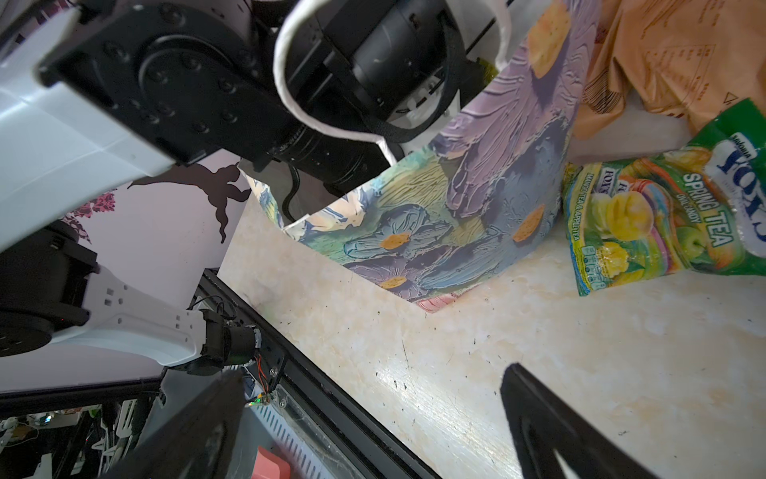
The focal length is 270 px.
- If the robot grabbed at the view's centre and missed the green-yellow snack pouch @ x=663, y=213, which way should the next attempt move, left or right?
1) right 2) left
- 1
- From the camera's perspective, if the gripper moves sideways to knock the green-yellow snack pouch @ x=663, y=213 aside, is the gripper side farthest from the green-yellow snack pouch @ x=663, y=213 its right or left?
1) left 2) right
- 1
